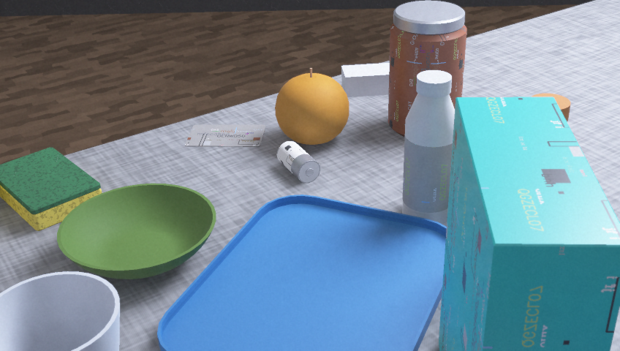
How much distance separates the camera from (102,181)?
0.800 meters

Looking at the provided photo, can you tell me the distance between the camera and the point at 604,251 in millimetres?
336

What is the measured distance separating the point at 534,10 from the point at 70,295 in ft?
11.845

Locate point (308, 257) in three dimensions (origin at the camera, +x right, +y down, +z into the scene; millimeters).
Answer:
(-2, 71, 669)

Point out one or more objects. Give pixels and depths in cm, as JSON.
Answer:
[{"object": "battery", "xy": [298, 161], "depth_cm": 77.6}, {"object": "bottle", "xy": [428, 148], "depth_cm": 67.0}]

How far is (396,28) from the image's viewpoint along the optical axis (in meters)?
0.820

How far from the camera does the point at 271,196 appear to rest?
0.765 m

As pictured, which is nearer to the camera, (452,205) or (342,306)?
(452,205)

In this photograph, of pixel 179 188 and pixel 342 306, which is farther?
pixel 179 188

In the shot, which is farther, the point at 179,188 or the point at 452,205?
the point at 179,188

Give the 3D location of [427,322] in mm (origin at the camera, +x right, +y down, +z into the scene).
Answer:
(89, 112, 583)

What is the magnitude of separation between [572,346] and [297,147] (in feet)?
1.541

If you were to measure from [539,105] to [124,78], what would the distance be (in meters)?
2.895

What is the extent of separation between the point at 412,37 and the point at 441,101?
0.164 meters

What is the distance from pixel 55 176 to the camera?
0.762 metres

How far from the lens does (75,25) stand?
379.5 cm

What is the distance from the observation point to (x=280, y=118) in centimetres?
83.2

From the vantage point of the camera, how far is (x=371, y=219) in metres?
0.718
